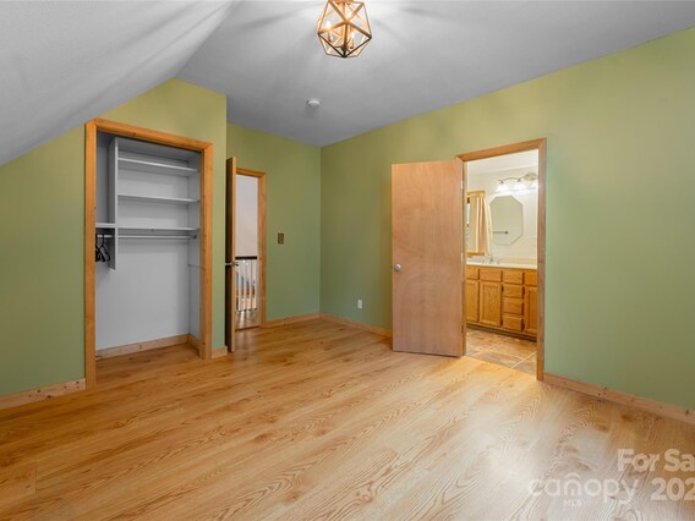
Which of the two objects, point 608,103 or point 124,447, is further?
point 608,103

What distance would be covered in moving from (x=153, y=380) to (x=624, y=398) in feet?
11.8

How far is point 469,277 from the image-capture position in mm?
4577

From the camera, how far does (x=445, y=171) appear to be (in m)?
3.34

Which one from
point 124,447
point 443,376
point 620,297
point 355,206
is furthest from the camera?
point 355,206

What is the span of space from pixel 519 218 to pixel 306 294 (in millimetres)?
3330

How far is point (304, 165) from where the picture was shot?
4.77 m

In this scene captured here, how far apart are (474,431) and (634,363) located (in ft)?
4.40

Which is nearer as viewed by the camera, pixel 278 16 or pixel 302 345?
pixel 278 16

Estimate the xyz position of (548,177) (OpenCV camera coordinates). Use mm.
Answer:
(1663, -683, 2739)

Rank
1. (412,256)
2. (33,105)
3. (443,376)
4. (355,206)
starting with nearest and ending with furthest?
(33,105), (443,376), (412,256), (355,206)

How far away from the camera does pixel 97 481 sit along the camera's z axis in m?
1.62

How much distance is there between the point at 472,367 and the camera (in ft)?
10.2

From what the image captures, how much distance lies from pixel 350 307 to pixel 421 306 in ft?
4.21

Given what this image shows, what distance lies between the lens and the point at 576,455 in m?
1.80

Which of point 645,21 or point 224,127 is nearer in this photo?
point 645,21

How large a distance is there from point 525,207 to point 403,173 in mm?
2395

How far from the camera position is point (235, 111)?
3.65 meters

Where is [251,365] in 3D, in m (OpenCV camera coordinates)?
(-0.89, 0.97, 3.14)

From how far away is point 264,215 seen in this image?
4.43m

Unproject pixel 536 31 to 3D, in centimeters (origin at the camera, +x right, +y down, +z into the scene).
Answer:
(125, -152, 220)

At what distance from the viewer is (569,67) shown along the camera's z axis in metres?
2.60

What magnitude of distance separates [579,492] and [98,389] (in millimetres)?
3176
